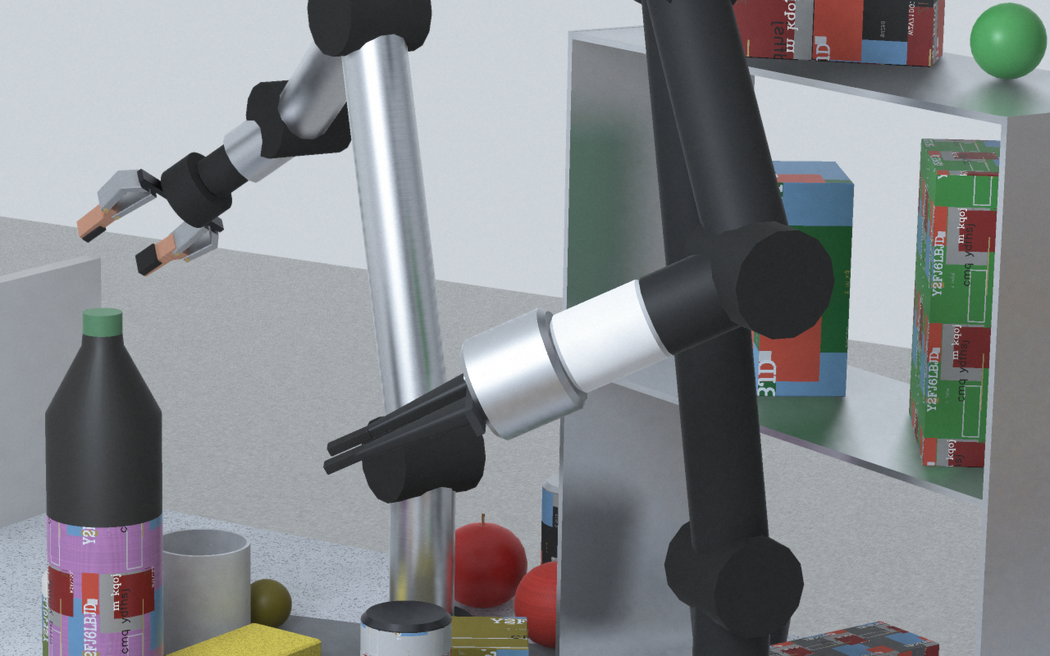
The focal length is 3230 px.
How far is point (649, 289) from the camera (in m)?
2.042
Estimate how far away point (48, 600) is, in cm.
246.1
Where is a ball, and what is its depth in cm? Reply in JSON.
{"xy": [1008, 41], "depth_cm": 221.7}
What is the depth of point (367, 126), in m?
2.554
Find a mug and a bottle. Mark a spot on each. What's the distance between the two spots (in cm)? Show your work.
Mug: pixel (204, 585), depth ≈ 259.4 cm
Bottle: pixel (104, 502), depth ≈ 241.4 cm
Difference in the image plane ≈ 9.6 cm
Depth difference = 259.4 − 241.4 = 18.0 cm
Total distance = √(difference in the image plane² + depth difference²) = √(9.6² + 18.0²) = 20.4 cm
